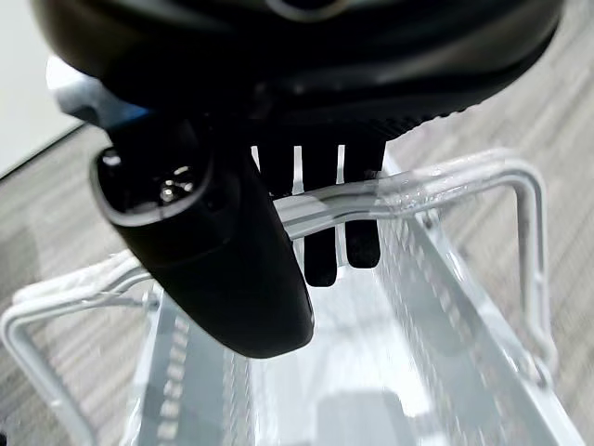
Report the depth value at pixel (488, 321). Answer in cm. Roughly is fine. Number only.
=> 18
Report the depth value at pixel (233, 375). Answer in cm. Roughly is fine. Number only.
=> 30
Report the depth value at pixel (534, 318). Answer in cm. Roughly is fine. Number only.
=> 17
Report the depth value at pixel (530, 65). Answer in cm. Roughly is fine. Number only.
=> 6
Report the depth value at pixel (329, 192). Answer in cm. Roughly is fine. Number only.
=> 10
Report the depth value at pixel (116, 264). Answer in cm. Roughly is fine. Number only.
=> 13
